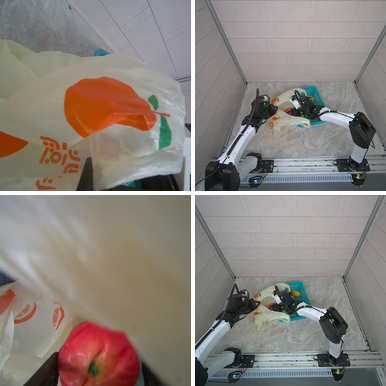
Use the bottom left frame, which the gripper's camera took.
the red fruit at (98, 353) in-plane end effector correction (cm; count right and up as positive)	(-0.2, 1.7)
